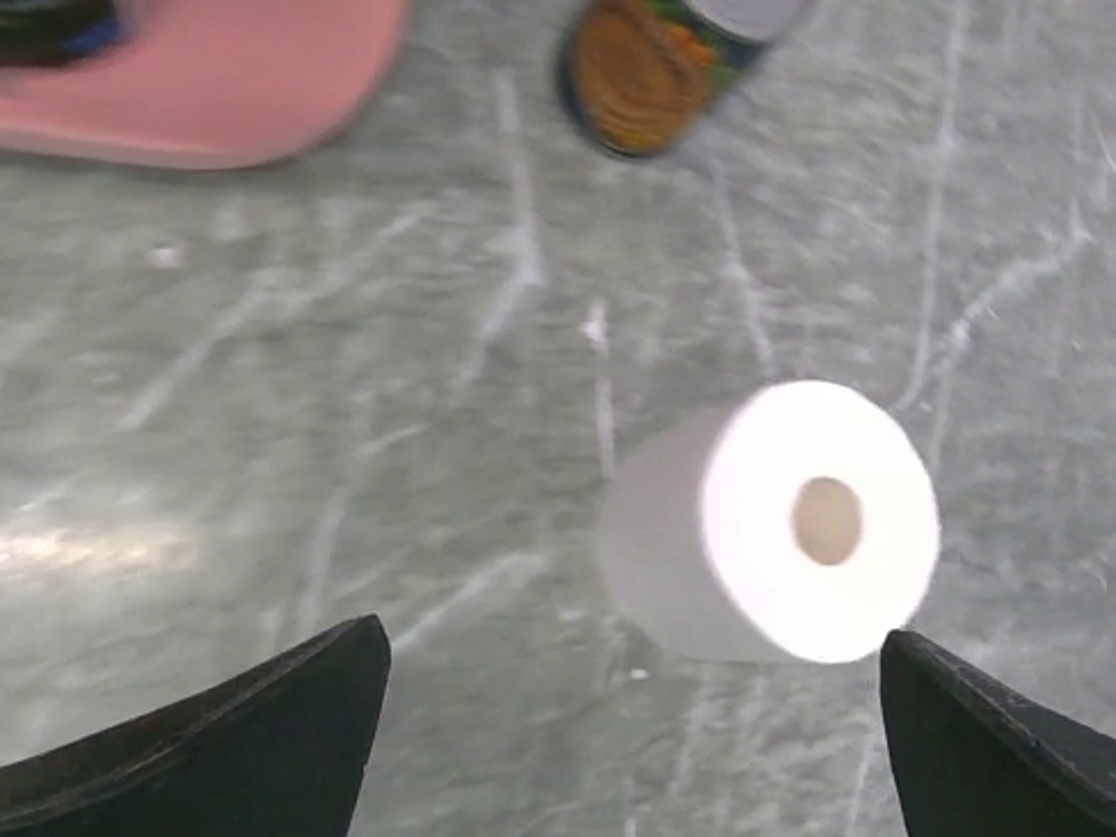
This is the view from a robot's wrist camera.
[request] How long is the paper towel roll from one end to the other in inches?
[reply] 5.8
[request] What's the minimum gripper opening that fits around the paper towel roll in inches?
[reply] 4.0
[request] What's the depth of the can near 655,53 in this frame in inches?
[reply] 14.0
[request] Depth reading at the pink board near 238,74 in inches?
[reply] 12.9
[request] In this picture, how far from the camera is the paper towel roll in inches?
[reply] 13.0
